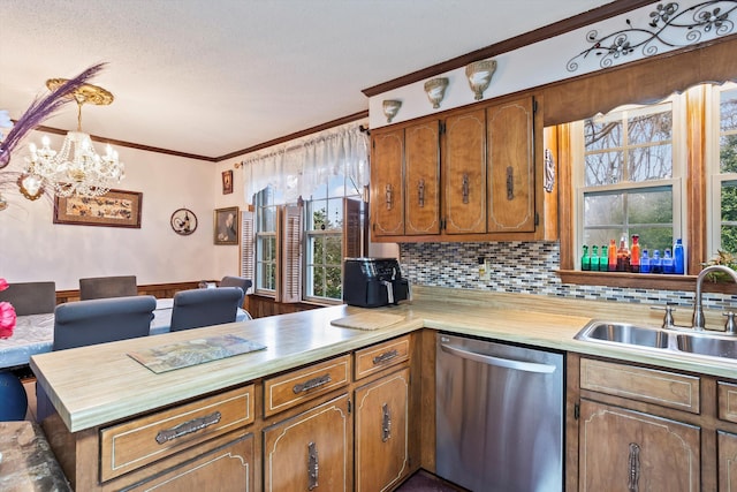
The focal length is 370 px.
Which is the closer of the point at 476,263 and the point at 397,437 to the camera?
the point at 397,437

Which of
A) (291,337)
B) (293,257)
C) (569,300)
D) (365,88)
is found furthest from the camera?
(293,257)

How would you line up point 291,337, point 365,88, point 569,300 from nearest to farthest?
point 291,337 < point 569,300 < point 365,88

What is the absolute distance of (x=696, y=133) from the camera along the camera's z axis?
1.89 meters

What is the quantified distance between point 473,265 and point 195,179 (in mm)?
3921

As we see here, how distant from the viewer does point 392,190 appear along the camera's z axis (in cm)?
264

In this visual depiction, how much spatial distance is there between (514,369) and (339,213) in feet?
7.88

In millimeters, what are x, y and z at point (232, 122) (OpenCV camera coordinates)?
(-1320, -1192, 3617)

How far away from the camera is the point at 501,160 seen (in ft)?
7.03

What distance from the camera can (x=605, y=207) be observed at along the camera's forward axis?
7.25ft

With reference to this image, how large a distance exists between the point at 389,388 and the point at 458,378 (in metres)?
0.36

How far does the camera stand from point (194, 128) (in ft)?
12.4

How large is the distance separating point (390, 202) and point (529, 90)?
1.08 m

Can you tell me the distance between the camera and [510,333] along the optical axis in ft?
5.66

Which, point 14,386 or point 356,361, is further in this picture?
point 14,386

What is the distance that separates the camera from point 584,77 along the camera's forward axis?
1.93 meters

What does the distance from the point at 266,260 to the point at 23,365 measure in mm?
2602

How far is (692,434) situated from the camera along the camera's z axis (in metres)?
1.35

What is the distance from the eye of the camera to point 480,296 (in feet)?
8.14

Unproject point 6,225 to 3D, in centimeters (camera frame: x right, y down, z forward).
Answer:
(-348, -20, 359)

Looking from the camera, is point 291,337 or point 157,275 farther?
point 157,275

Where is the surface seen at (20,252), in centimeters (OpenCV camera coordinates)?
(-341, 7, 366)

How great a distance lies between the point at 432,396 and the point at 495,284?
0.86 meters
